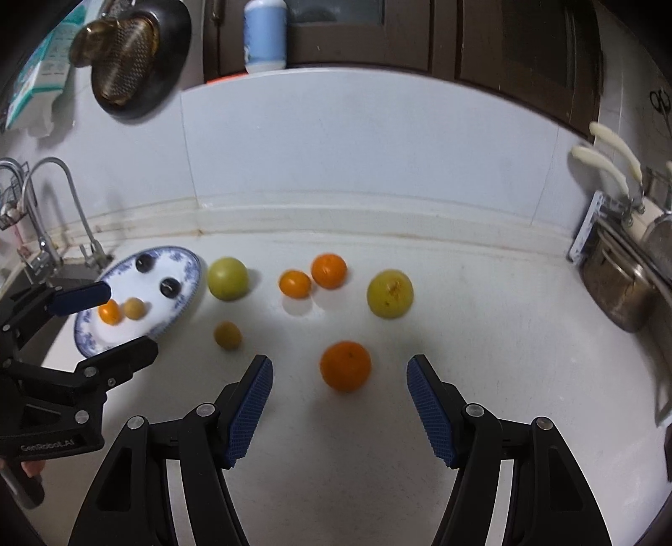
Operator: Please tell me the depth of the tabletop at (x=483, y=336) as seen from the camera.
A. 13 centimetres
B. 25 centimetres
Robot: B
Operator: distance from point (x=481, y=210) to the big orange at (x=345, y=366)?
A. 71 centimetres
B. 34 centimetres
Robot: B
Operator: What is the Euclidean distance between the tabletop at (x=483, y=336) and point (x=358, y=352)?
A. 15 centimetres
B. 33 centimetres
C. 7 centimetres
Robot: A
Operator: From this vantage point, how far off is the big orange at (x=345, y=366)?
A. 39 centimetres
B. 27 centimetres
C. 19 centimetres
Robot: C
Operator: If you stretched a string from point (x=309, y=229) straight to point (x=349, y=302), how long would it be?
A. 16 centimetres
B. 46 centimetres
C. 27 centimetres
D. 80 centimetres
Robot: A
Operator: For point (x=385, y=213) and point (x=349, y=302), whose distance to the camera is larger?
A. point (x=349, y=302)
B. point (x=385, y=213)
Robot: B
